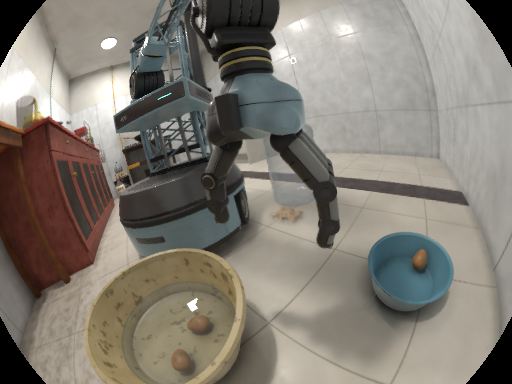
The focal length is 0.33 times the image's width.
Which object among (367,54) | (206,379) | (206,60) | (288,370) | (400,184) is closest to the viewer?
(206,379)

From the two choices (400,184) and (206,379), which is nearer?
(206,379)

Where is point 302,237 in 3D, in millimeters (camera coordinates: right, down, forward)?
(165, 161, 578)

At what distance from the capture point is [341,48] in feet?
3.953

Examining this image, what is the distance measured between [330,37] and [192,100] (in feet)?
6.166

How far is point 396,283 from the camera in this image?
277mm

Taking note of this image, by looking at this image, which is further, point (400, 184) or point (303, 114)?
point (400, 184)

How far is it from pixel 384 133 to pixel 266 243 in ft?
5.384

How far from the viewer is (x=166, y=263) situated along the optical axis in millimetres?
387

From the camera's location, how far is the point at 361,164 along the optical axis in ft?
4.039

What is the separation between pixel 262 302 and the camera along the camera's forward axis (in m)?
0.361

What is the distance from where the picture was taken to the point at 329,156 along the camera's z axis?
172.7cm

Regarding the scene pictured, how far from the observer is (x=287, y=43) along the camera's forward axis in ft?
5.234

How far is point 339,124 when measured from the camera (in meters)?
1.661

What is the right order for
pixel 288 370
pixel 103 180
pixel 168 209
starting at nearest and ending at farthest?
1. pixel 288 370
2. pixel 168 209
3. pixel 103 180

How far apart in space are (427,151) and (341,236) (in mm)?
1527

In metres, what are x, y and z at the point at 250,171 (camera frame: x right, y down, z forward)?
(-0.057, -0.213, 1.773)

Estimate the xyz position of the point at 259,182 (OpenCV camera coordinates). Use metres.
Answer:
(0.027, -0.074, 1.329)

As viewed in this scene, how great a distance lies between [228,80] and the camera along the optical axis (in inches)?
5.73

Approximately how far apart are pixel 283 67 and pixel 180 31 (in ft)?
5.708

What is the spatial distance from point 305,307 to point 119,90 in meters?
3.772

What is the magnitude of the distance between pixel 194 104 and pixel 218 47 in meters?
0.488

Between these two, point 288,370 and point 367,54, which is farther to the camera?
point 367,54
